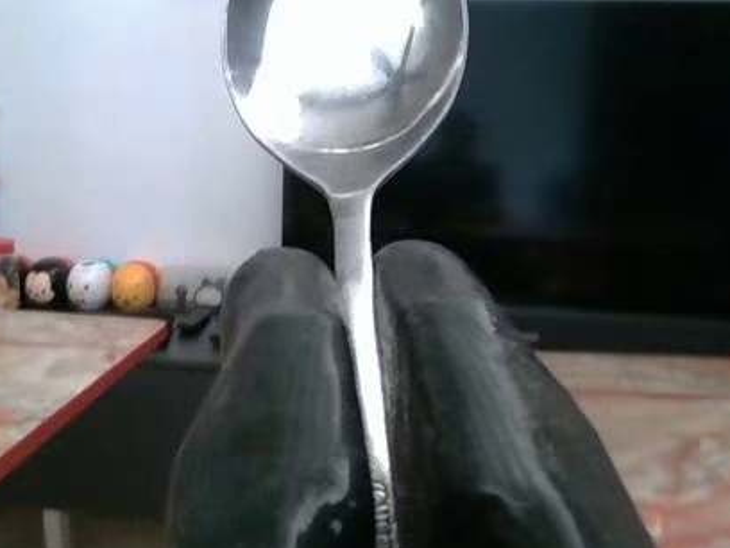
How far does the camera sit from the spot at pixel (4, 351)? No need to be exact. 79 cm
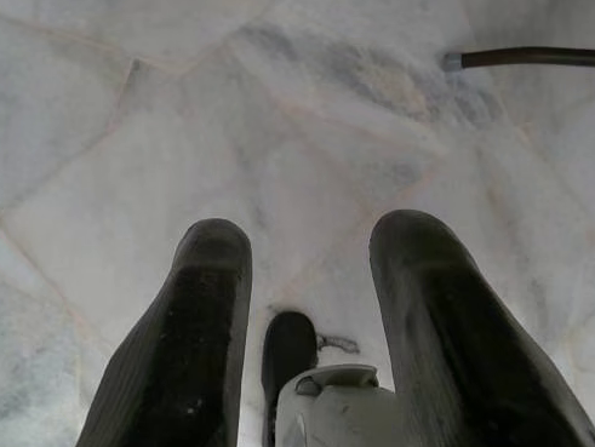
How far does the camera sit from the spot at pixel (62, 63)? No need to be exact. 65 cm
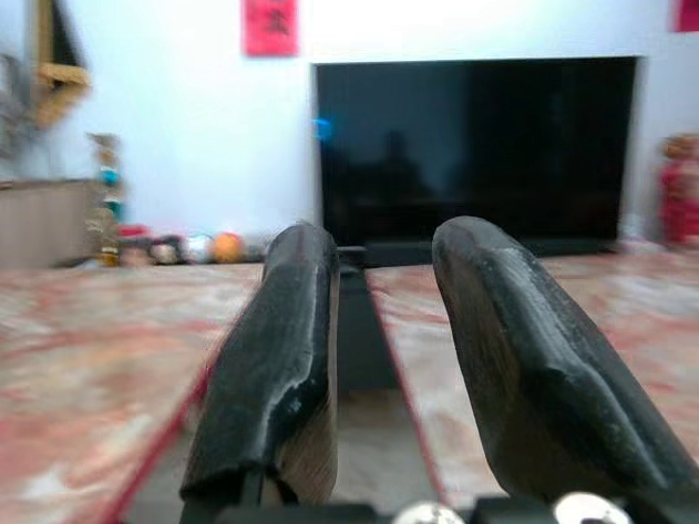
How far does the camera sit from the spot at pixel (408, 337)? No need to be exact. 60 cm
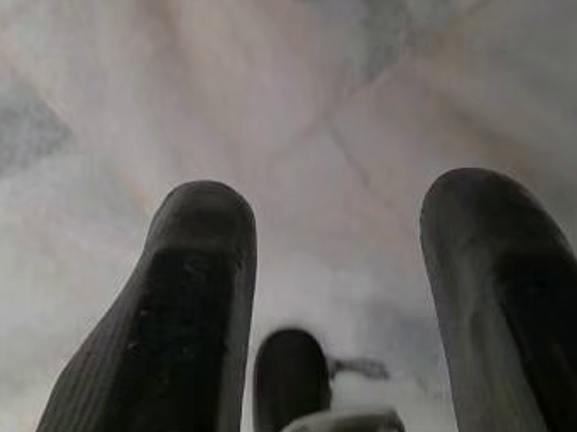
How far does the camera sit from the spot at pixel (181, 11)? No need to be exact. 68 cm
